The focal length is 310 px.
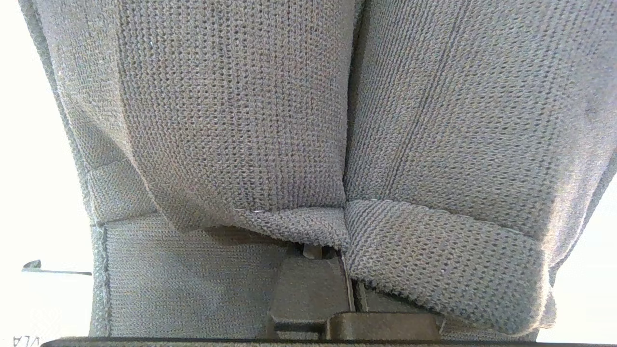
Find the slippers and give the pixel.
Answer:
[309, 145]

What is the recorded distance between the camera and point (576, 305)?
633mm

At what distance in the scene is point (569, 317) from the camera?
0.624m

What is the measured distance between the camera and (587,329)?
0.617 metres
